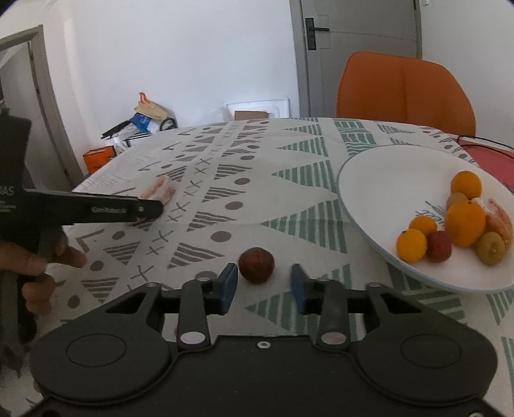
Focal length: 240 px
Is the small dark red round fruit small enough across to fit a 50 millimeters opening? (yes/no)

Yes.

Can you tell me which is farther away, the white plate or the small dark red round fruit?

The white plate.

